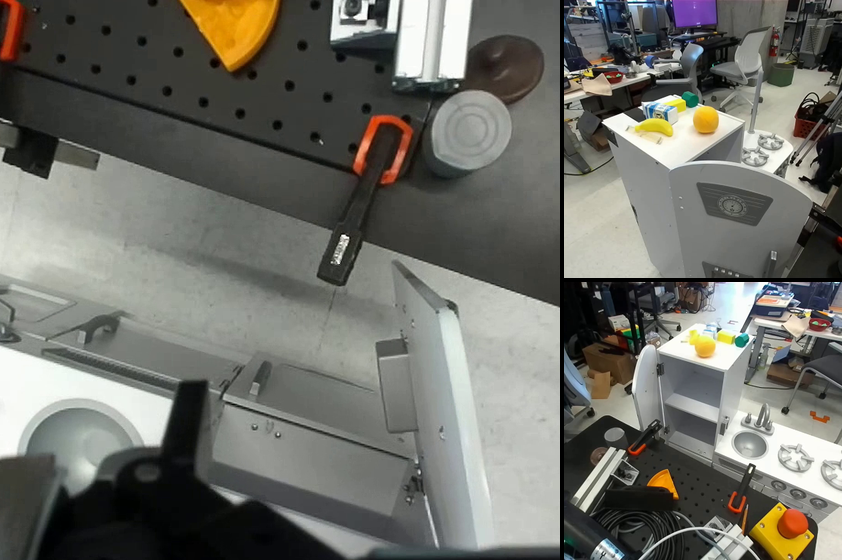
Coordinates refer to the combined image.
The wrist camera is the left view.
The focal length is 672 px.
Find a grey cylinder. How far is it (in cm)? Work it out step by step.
Location: (467, 132)
Edges: (443, 101), (485, 166)
Size in the image = sqrt((485 - 443)^2 + (166 - 101)^2) = 77 px
True size: about 4.4 cm
Depth = focal length * true size / size in the image = 672 * 4.4 / 77 = 38.4 cm
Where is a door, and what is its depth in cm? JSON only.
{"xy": [453, 412], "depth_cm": 33.9}
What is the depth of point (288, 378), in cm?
105.1
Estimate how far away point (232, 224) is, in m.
1.20
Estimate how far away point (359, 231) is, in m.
0.41
